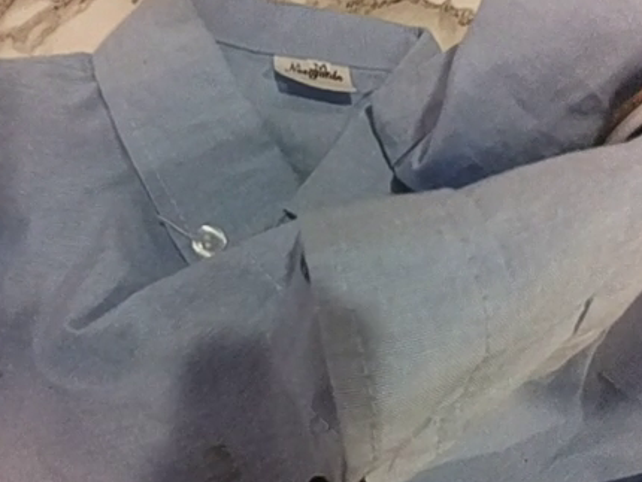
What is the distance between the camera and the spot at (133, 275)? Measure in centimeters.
14.9 cm
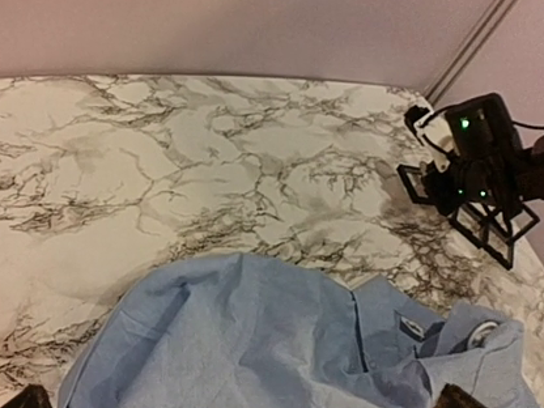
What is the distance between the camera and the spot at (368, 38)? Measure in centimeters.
71.5 cm
